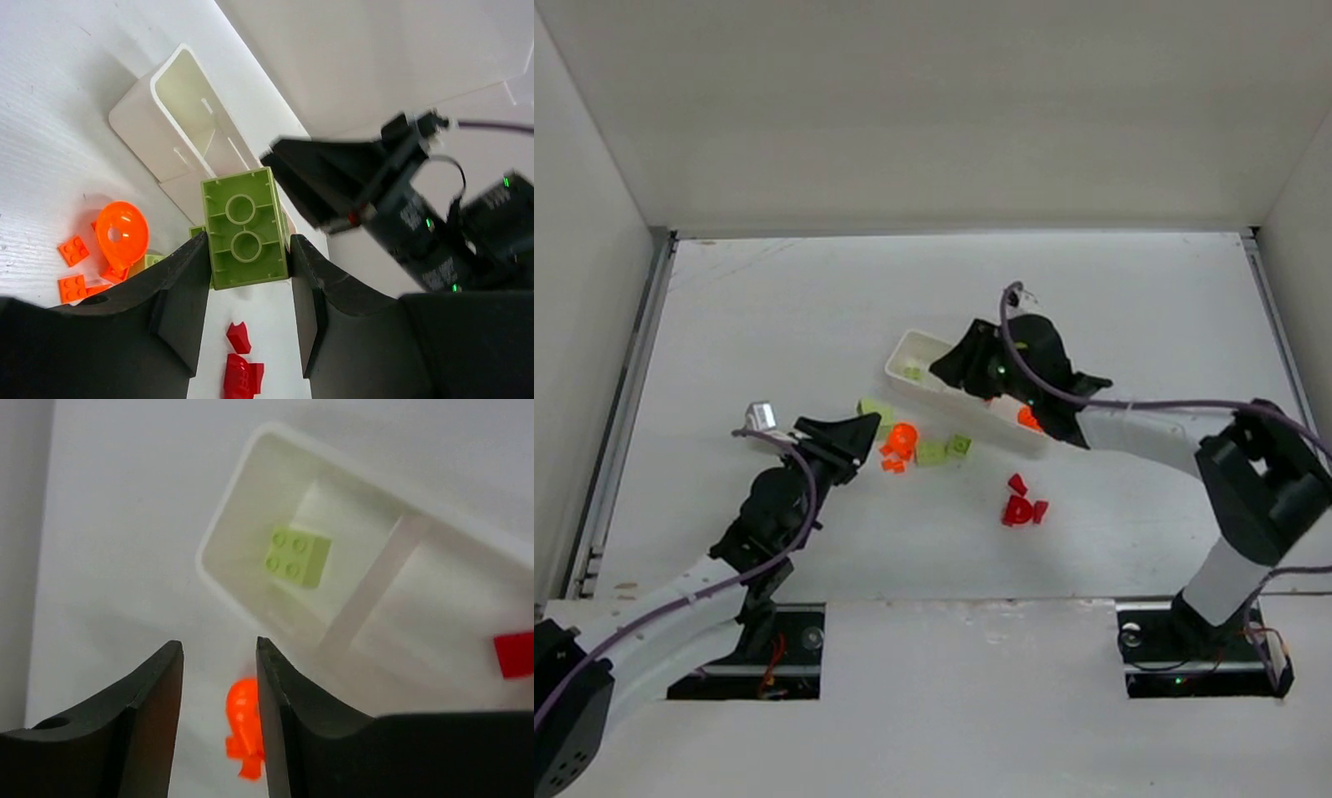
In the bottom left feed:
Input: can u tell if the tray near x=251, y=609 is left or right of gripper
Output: Right
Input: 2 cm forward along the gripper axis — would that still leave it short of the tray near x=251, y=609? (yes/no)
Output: Yes
